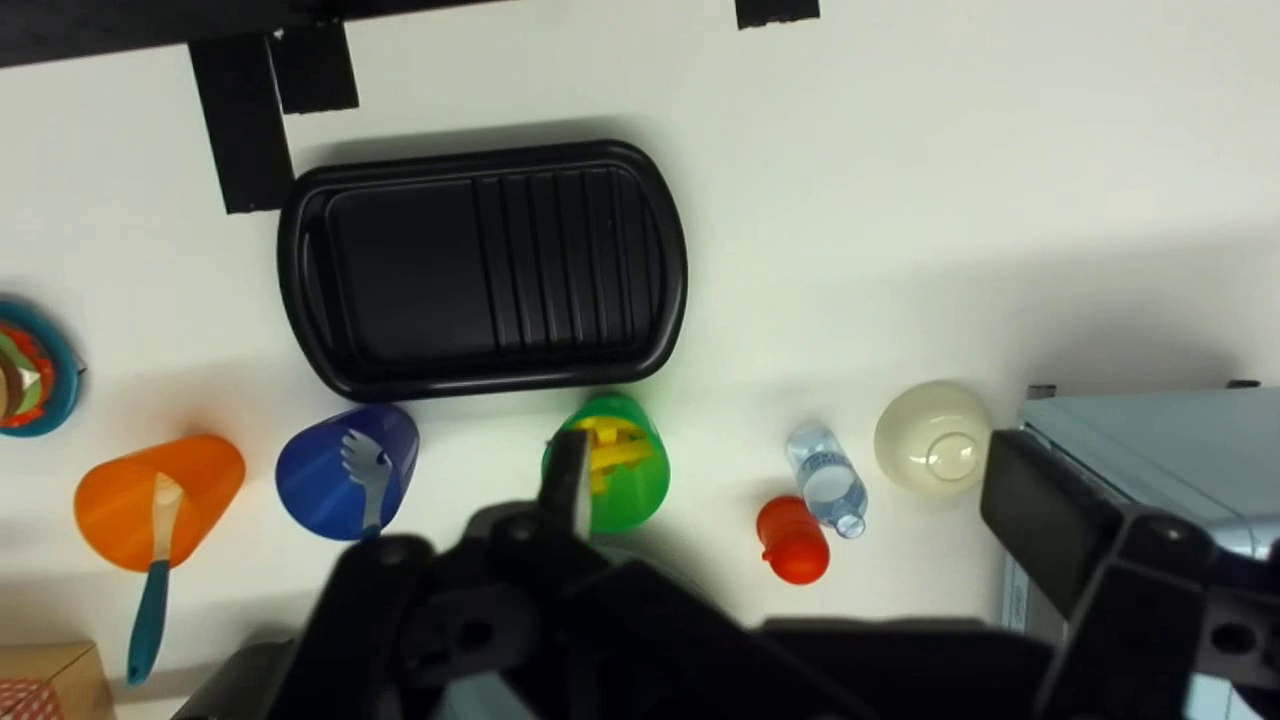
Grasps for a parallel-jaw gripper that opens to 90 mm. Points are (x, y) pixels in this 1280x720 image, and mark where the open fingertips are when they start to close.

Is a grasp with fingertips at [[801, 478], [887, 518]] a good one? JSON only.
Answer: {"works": true}

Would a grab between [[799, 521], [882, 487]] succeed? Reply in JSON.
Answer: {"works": true}

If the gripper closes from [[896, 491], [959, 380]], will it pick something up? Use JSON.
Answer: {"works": true}

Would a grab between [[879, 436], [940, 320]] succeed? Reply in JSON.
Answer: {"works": false, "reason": "slips"}

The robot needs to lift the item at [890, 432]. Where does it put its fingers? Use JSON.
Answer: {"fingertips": [[900, 494], [956, 378]]}

